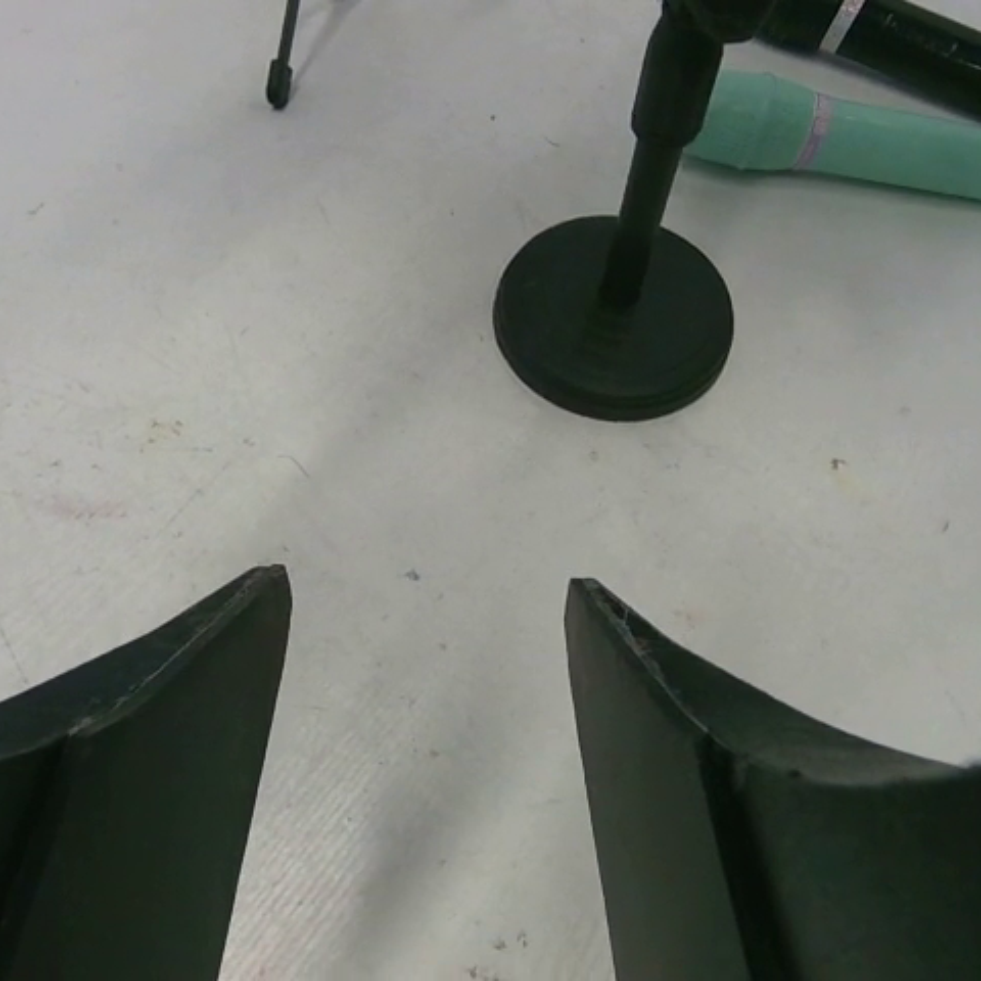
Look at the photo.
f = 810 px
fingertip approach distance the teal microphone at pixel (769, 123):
0.31 m
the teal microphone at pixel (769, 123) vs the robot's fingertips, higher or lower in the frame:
Higher
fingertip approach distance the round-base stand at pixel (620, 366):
0.19 m
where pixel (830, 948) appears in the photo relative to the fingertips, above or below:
Below
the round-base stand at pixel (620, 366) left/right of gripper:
Right
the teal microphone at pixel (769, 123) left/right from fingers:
0.16 m to the right
